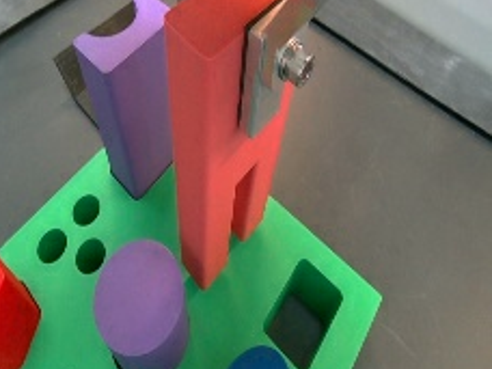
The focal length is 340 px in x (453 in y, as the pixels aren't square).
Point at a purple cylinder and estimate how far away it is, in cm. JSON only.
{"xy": [141, 316], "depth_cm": 18.0}
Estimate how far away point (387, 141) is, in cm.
36.1
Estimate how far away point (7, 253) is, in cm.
25.2
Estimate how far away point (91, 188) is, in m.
0.28
